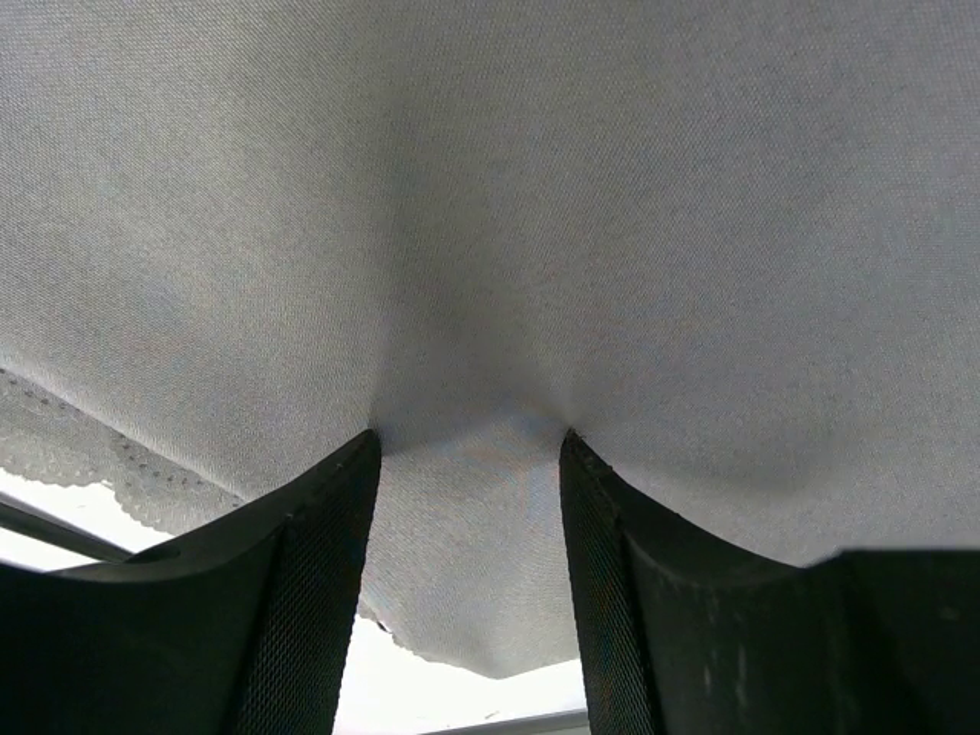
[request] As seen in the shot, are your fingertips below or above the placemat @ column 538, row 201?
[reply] Below
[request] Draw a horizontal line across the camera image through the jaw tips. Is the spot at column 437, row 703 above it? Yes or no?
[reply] No
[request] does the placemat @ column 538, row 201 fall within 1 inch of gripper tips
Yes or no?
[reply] No
